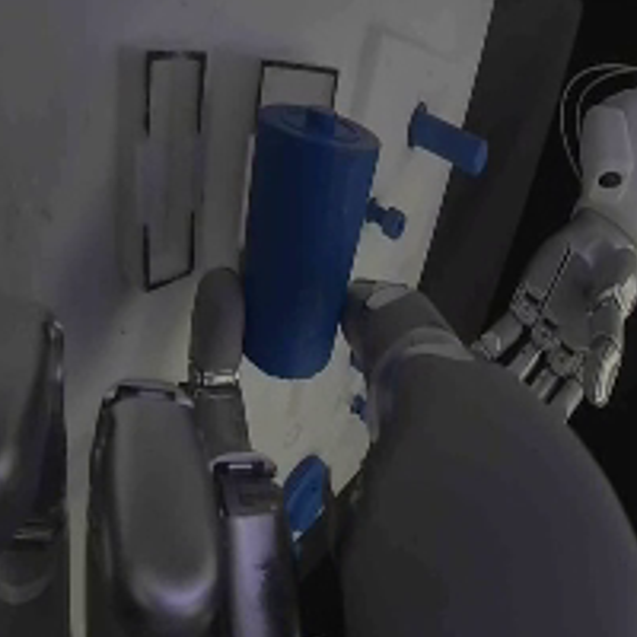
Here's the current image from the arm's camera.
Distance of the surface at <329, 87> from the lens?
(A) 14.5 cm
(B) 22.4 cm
A
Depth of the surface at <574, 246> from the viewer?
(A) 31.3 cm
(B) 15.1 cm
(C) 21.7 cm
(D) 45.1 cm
A
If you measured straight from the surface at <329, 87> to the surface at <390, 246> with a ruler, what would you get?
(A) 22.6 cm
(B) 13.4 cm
B
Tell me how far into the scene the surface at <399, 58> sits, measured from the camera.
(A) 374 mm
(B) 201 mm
B
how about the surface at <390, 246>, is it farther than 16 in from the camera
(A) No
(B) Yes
A
